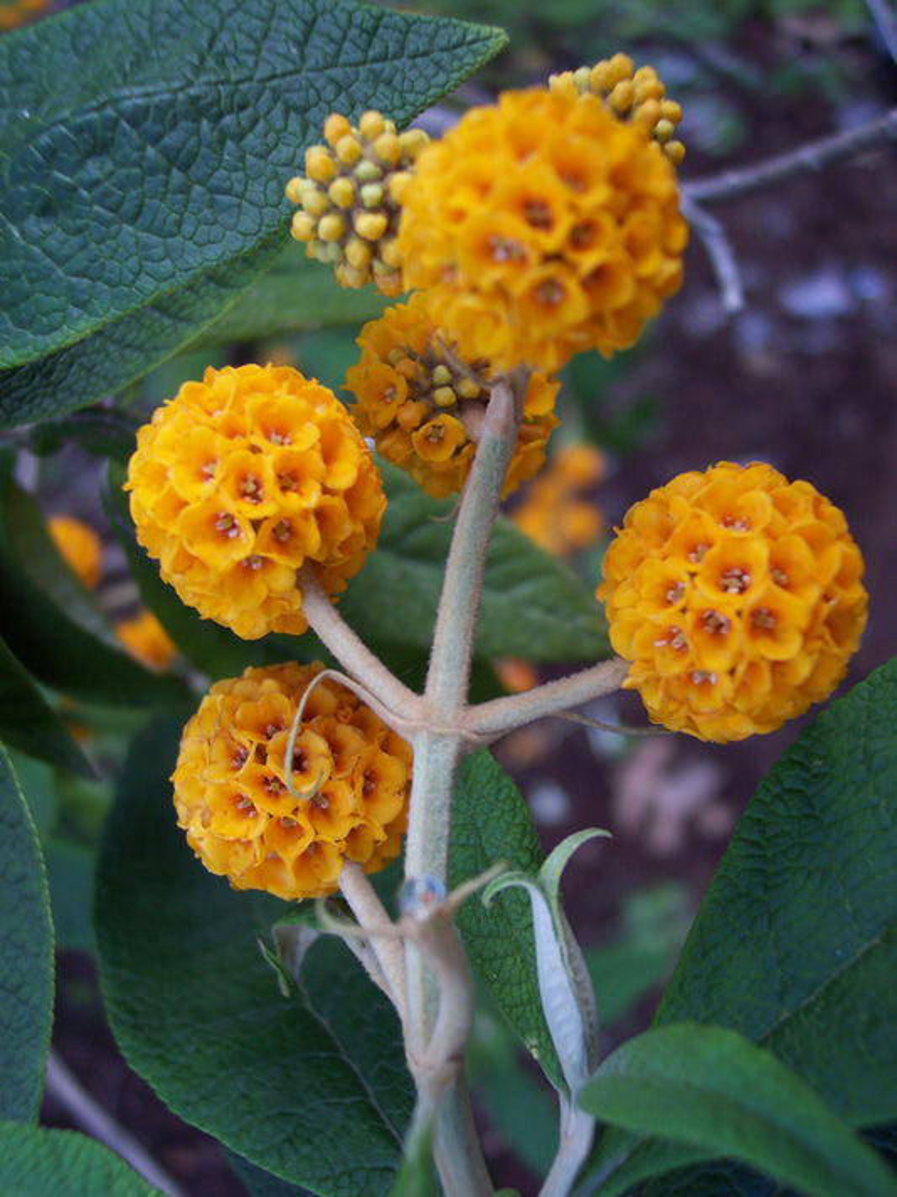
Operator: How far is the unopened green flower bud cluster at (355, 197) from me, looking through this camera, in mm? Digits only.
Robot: 122
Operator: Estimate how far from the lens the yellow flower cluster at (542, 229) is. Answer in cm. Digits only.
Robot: 10.9
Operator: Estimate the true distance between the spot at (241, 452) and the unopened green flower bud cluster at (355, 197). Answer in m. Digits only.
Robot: 0.020
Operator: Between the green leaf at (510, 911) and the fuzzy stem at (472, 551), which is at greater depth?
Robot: green leaf
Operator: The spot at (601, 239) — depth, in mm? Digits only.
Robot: 109
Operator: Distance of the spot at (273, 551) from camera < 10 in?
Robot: Yes.
